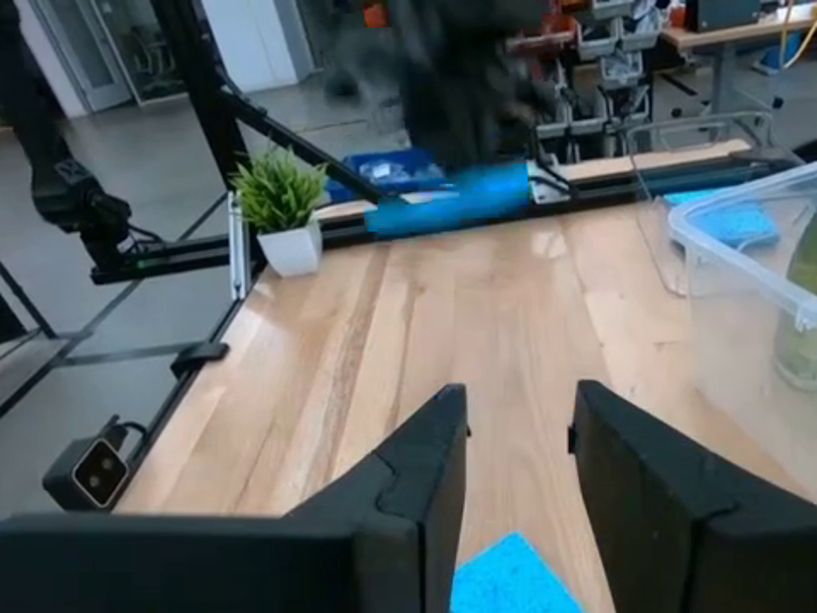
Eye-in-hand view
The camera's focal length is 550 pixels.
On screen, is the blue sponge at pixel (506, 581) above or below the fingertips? Below
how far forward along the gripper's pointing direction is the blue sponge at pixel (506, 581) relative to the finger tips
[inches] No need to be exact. Approx. 6 inches
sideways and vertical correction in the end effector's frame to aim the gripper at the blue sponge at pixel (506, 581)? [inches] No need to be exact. Right by 1 inch; down by 8 inches
